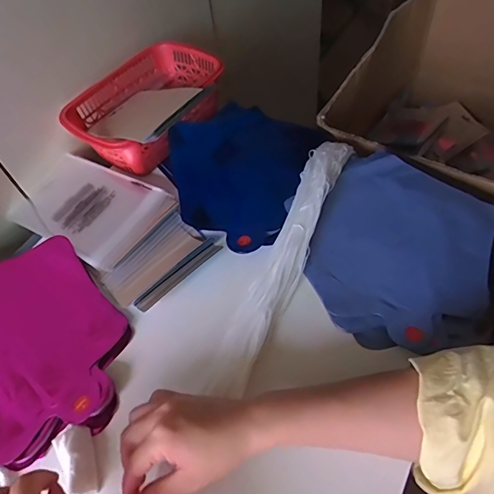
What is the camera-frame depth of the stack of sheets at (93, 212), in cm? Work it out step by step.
Edge pixels: (9, 218), (176, 204)
Real size across the line of sight ≈ 21.2 cm
Size in pixels = √((176 − 9)² + (218 − 204)²) = 168 px
Focal length ≈ 420 px
Depth = focal length × real size / size in pixels = 420 × 21.2 / 168 = 53.0 cm
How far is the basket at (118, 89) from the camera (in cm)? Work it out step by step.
Edge pixels: (100, 156), (211, 53)
Real size across the line of sight ≈ 21.0 cm
Size in pixels = √((211 − 100)² + (156 − 53)²) = 151 px
Depth = focal length × real size / size in pixels = 420 × 21.0 / 151 = 58.4 cm
